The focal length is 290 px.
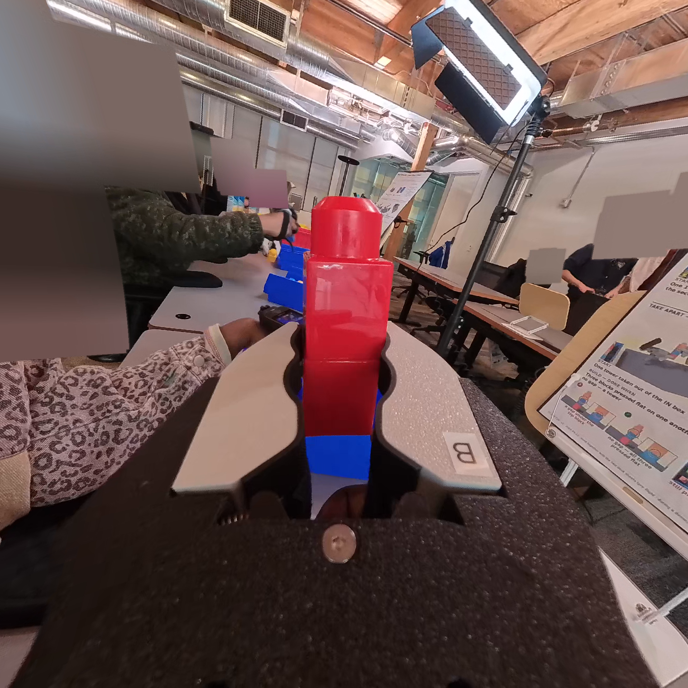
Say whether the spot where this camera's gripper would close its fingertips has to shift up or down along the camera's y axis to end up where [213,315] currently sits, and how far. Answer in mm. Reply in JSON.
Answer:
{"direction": "up", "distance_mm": 71}

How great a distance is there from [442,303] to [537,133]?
75.00 inches

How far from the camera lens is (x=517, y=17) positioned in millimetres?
3180

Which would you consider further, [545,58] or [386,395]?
[545,58]

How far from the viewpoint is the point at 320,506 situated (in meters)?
0.39

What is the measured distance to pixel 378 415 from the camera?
0.08m

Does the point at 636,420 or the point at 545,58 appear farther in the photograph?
the point at 545,58

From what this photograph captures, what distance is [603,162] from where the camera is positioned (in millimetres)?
4155

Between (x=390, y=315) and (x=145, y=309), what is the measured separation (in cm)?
319.7

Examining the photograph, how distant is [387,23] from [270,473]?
18.747 ft

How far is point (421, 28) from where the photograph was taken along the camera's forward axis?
2.067 feet

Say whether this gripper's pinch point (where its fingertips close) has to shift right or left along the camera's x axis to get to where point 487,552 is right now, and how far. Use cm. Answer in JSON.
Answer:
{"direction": "right", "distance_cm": 2.6}

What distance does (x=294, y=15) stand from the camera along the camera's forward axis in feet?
11.56

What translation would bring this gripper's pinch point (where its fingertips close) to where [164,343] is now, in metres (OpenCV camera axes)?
(-0.387, 0.008, 0.481)

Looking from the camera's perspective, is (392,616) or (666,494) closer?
(392,616)

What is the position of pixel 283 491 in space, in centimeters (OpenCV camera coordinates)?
(-1.6, 3.8, 7.4)

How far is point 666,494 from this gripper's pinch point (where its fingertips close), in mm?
416

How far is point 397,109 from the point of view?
4.26m

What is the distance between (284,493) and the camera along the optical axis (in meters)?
0.07

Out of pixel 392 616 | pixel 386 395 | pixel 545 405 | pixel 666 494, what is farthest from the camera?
pixel 545 405

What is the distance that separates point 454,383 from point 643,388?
41.9 centimetres

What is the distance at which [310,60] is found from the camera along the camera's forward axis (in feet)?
11.98

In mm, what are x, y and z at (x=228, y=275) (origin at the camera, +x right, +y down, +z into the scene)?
(-472, -281, 1176)

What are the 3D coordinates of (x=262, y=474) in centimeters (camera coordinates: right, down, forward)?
(-1.9, 3.0, 6.6)

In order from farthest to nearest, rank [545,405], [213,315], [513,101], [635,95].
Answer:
[635,95], [213,315], [513,101], [545,405]

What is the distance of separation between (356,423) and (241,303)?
0.89 m

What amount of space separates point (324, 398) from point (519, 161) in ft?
2.81
